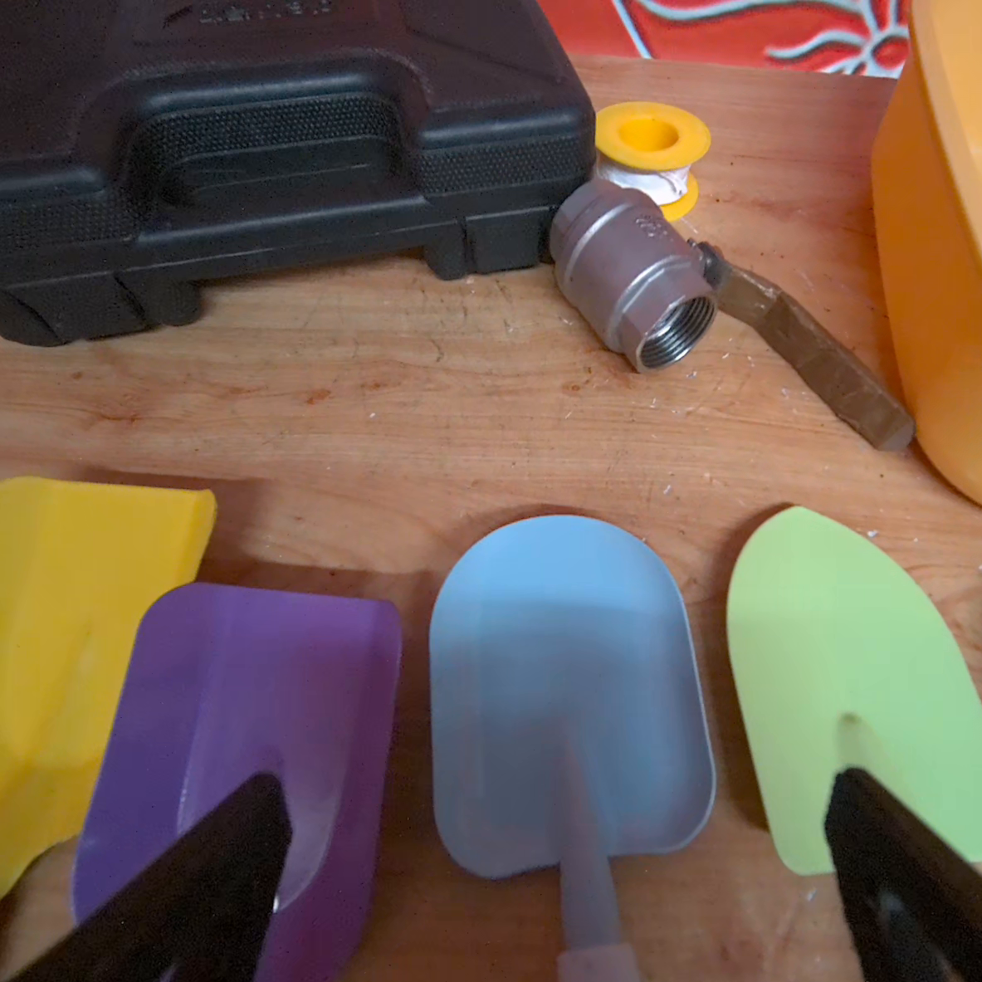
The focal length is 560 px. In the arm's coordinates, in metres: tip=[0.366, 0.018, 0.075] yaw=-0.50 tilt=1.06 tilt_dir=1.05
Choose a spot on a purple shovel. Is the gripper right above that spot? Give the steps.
Purple shovel: at (259, 686)
Spot straight below the gripper: (548, 822)
Gap right in the image: about -0.073 m
Gap up in the image: about 0.026 m
Image right, in the arm's axes = (cos(yaw), sin(yaw)) = (cos(-0.50), sin(-0.50)) = (0.878, -0.479)
Image up, in the arm's axes = (-sin(yaw), cos(yaw)) = (0.479, 0.878)
Move = gap right * image right + gap up * image up = -0.073 * (0.878, -0.479) + 0.026 * (0.479, 0.878) = (-0.052, 0.058) m
Target = tip + move = (0.366, 0.018) + (-0.052, 0.058) = (0.314, 0.076) m
Distance to move = sqrt((-0.052)^2 + 0.058^2) = 0.078 m
Lined up (within 0.02 m)? 0.078 >= 0.02, so no
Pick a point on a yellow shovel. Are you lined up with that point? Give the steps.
Yellow shovel: at (65, 558)
Spot straight below the gripper: (548, 822)
Gap right in the image: about -0.138 m
Gap up in the image: about 0.060 m
Image right, in the arm's axes = (cos(yaw), sin(yaw)) = (cos(-0.50), sin(-0.50)) = (0.878, -0.479)
Image up, in the arm's axes = (-sin(yaw), cos(yaw)) = (0.479, 0.878)
Move = gap right * image right + gap up * image up = -0.138 * (0.878, -0.479) + 0.060 * (0.479, 0.878) = (-0.092, 0.119) m
Target = tip + move = (0.366, 0.018) + (-0.092, 0.119) = (0.274, 0.137) m
Distance to move = sqrt((-0.092)^2 + 0.119^2) = 0.150 m
Lined up (within 0.02 m)? 0.150 >= 0.02, so no
